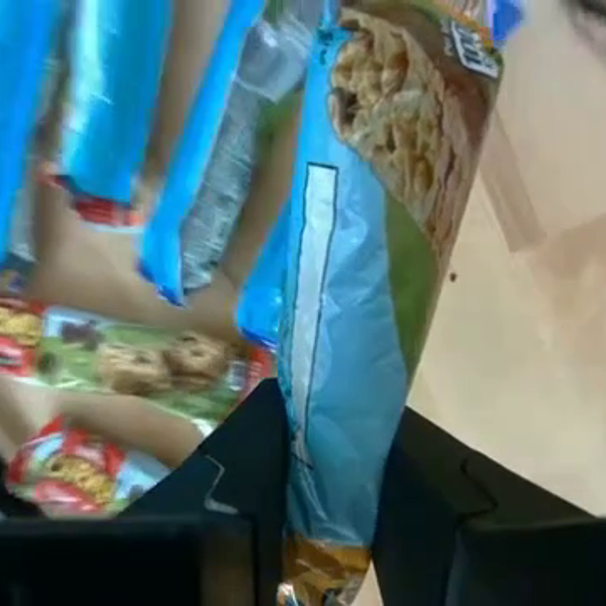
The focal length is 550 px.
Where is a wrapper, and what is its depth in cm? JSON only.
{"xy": [243, 103], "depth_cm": 15.6}
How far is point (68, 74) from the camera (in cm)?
16.8
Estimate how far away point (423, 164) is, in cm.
6.7
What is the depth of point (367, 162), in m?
0.066
